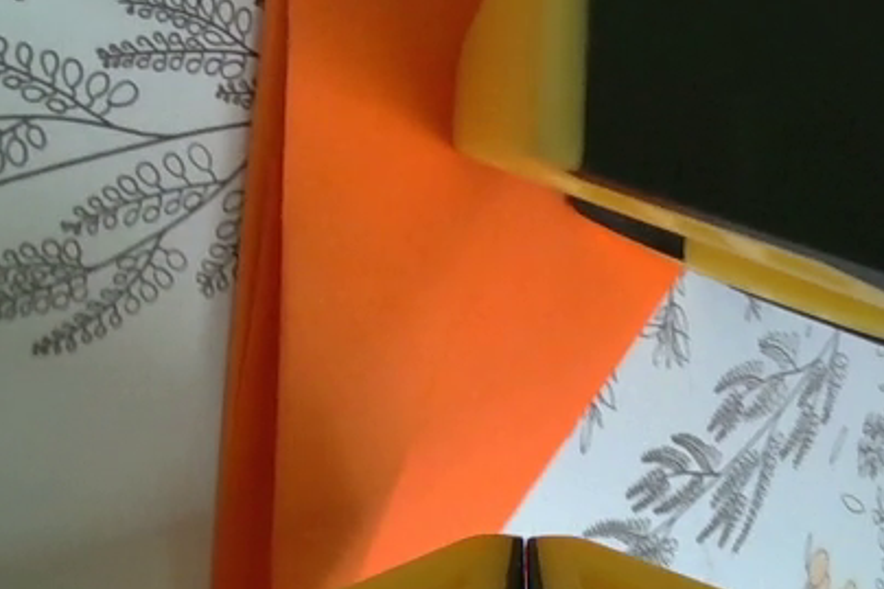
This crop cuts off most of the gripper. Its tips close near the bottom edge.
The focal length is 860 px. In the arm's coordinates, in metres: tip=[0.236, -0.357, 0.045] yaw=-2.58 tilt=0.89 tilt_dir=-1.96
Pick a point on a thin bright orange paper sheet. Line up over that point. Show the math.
Thin bright orange paper sheet: at (438, 336)
Going straight down, the gripper lands at: (375, 521)
Offset right in the image ≈ 0.010 m
Offset up in the image ≈ 0.024 m
Image right, in the arm's axes = (cos(yaw), sin(yaw)) = (cos(-2.58), sin(-2.58)) = (-0.846, -0.533)
Image up, in the arm's axes = (-sin(yaw), cos(yaw)) = (0.533, -0.846)
Move = offset right * image right + offset up * image up = 0.010 * (-0.846, -0.533) + 0.024 * (0.533, -0.846) = (0.004, -0.026) m
Goal = tip + move = (0.236, -0.357) + (0.004, -0.026) = (0.240, -0.383) m
Distance to move = sqrt(0.004^2 + (-0.026)^2) = 0.026 m
Lined up already (within 0.02 m)? 0.026 >= 0.02, so no
